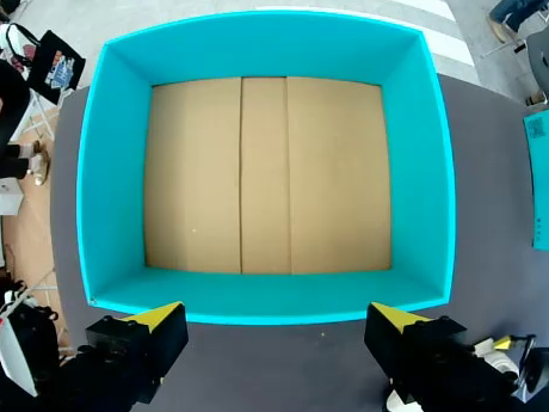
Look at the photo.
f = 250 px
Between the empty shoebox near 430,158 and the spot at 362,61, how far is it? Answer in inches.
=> 6.2 inches
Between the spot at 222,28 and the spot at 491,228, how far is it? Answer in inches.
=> 20.7 inches
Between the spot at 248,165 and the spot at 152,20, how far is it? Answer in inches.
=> 59.8 inches
